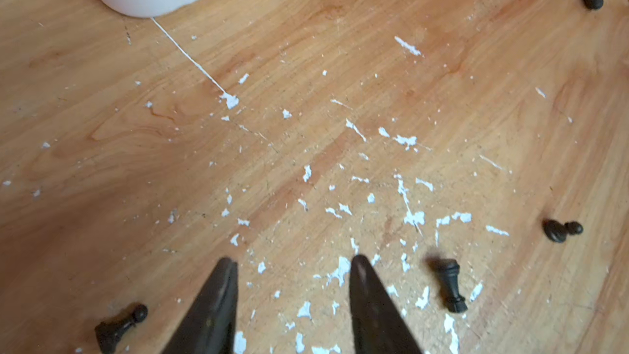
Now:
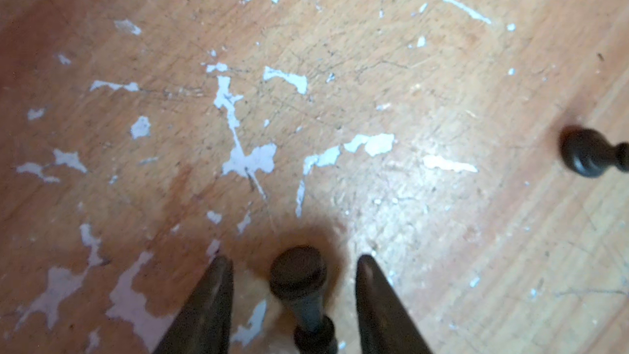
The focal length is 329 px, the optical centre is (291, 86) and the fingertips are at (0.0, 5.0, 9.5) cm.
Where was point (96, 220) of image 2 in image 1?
[356, 237]
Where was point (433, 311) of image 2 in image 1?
[502, 304]
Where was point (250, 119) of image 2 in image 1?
[412, 199]
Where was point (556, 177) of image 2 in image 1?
[545, 242]
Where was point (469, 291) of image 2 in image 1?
[517, 296]
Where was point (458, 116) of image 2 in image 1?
[496, 208]
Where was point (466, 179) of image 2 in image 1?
[505, 238]
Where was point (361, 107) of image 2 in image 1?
[455, 199]
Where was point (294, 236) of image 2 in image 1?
[437, 255]
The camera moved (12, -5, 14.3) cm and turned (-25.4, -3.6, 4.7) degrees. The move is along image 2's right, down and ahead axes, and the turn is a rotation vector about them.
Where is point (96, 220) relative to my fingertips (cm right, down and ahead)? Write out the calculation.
Same point in image 1: (356, 237)
Lens distortion: small
Corrected for the turn = (356, 237) rotated by (25.4, 3.6, -4.7) degrees = (377, 77)
Disparity in x = 377 - 96 = 281 px
Pixels from centre = 377 - 291 = 86 px
Depth = (focal length * move right - pixels from centre * move ahead) / disparity = (329 * 12 - 86 * 14.3) / 281 = (3948 - 1229.8) / 281 = 2718.2 / 281 = 9.7 cm
Right of the camera: about -5.8 cm
Down from the camera: about 3.7 cm
Offset = (right, down, depth) - fingertips = (-5.8, 3.7, 9.7) - (0.0, 5.0, 9.5) = (-5.8, -1.3, 0.2) cm
Is that point where the fingertips would close? no
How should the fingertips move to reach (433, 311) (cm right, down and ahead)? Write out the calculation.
Same point in image 1: (502, 304)
Lens distortion: small
Corrected for the turn = (502, 304) rotated by (25.4, 3.6, -4.7) degrees = (507, 122)
Disparity in y = 122 - 311 = -189 px
Pixels from centre = 122 - 86 = 36 px
Depth = (focal length * move down - pixels from centre * move ahead) / disparity = (329 * (-5) - 36 * 14.3) / (-189) = (-1645 - 514.8) / (-189) = -2159.8 / (-189) = 11.4 cm
Right of the camera: about 4.9 cm
Down from the camera: about 7.3 cm
Offset = (right, down, depth) - fingertips = (4.9, 7.3, 11.4) - (0.0, 5.0, 9.5) = (4.9, 2.3, 1.9) cm
Is that point where the fingertips would close? no
